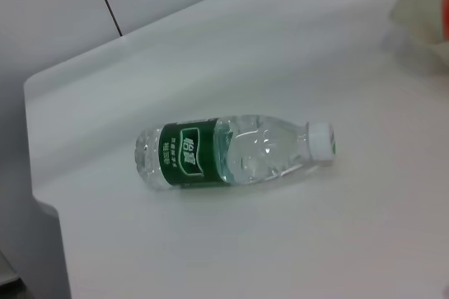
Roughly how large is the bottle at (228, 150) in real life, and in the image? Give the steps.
Real size ~ 18.0 cm
Edge pixels: (135, 158), (334, 143)
Size in pixels = sqrt((334 - 135)**2 + (158 - 143)**2) = 200 px
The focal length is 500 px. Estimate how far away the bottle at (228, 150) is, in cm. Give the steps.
Distance from the camera = focal length * real size / size in pixels = 500 * 18.0 / 200 = 45.0 cm
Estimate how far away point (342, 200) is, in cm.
39.7
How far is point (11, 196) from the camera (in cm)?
98.2
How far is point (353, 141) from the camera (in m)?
0.456
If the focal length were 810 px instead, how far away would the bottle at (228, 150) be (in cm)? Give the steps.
Distance from the camera = focal length * real size / size in pixels = 810 * 18.0 / 200 = 72.9 cm
